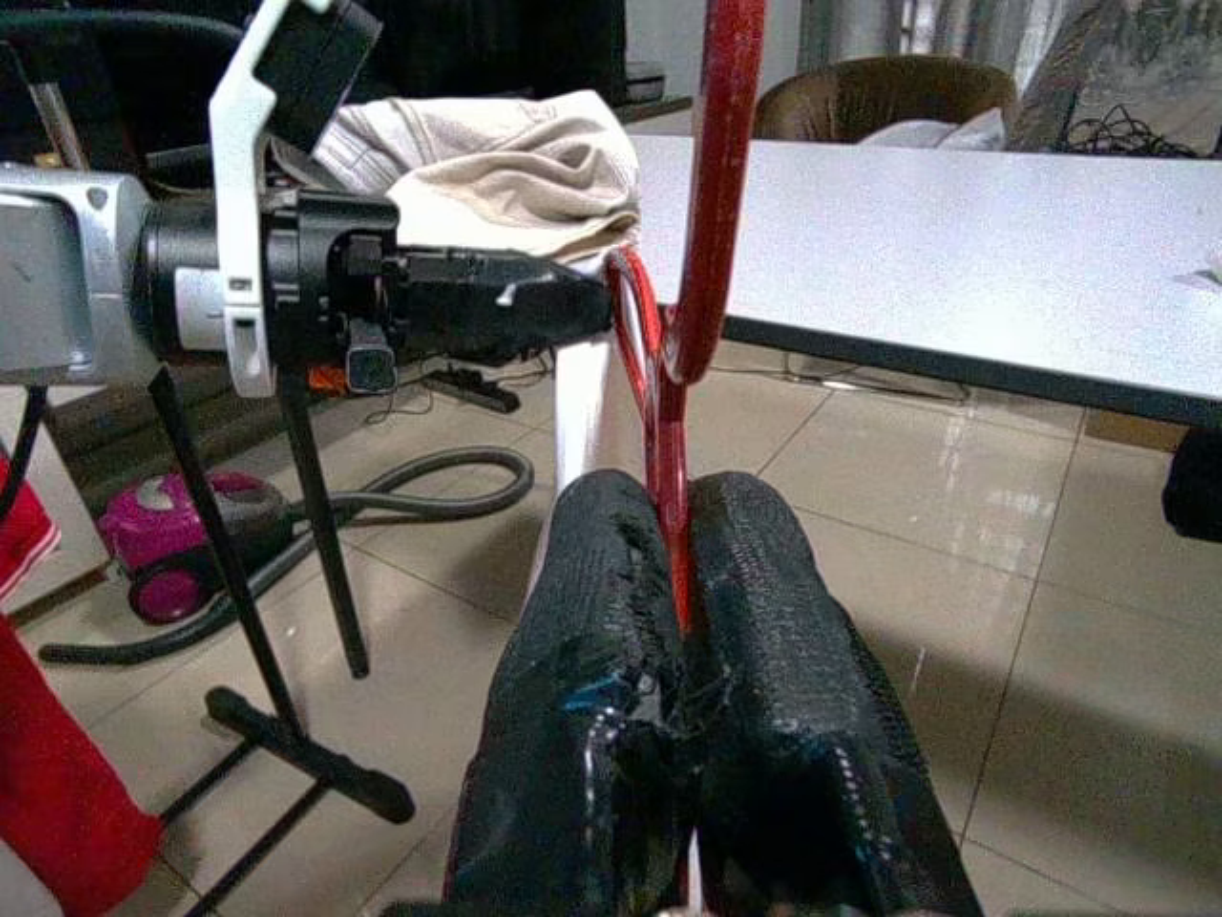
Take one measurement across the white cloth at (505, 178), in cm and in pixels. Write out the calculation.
True size ≈ 28.6 cm
Opposite edges: (343, 185), (639, 174)
Apparent size = sqrt((639 - 343)^2 + (185 - 174)^2) = 296 px
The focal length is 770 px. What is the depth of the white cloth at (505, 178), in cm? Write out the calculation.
Depth = focal length * true size / apparent size = 770 * 28.6 / 296 = 74.4 cm
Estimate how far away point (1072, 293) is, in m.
0.507
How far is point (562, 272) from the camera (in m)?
0.247
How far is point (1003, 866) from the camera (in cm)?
86.6
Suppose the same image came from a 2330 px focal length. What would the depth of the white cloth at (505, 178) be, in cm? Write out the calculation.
Depth = focal length * true size / apparent size = 2330 * 28.6 / 296 = 225.1 cm
